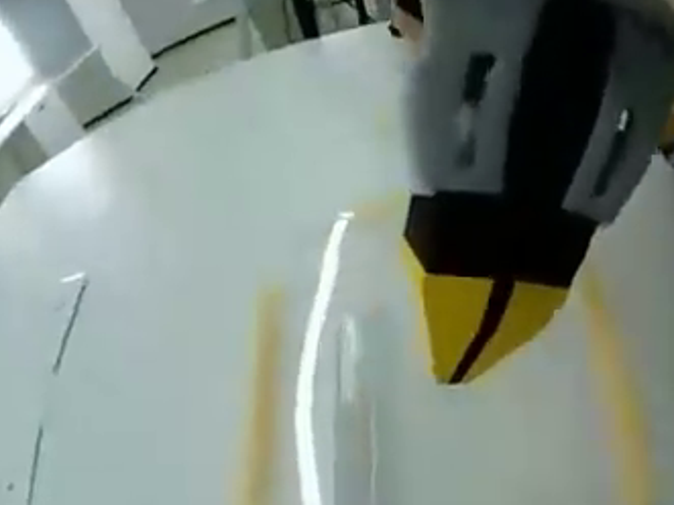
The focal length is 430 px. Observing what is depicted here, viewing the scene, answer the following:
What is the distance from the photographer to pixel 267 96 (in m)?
0.553

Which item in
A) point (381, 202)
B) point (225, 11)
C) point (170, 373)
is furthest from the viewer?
point (225, 11)

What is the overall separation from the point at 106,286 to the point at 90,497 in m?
0.218

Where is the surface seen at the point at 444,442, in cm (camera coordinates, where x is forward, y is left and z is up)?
(20.3, -5.5, -9.9)

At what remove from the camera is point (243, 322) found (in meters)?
0.304

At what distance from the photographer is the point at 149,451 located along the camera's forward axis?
0.261 metres

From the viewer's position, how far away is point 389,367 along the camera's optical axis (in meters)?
0.242

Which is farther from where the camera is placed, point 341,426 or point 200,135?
point 200,135

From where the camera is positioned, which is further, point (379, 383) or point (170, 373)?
point (170, 373)

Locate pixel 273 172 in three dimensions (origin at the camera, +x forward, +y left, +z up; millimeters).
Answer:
(417, 63, 80)

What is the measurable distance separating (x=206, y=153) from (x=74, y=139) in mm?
3047

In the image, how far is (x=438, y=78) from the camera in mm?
87

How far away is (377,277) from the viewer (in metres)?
0.288

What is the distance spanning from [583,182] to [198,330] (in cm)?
28.6

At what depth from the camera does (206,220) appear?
40.4cm

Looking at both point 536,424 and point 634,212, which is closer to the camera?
point 536,424

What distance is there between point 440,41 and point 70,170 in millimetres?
858

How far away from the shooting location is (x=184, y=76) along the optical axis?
3.435 metres

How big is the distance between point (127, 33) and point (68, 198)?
4.162m

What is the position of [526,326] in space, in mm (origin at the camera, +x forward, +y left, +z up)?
(118, -57, -21)

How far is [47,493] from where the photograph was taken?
0.879 feet

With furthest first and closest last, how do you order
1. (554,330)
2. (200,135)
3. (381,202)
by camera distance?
(200,135) → (381,202) → (554,330)
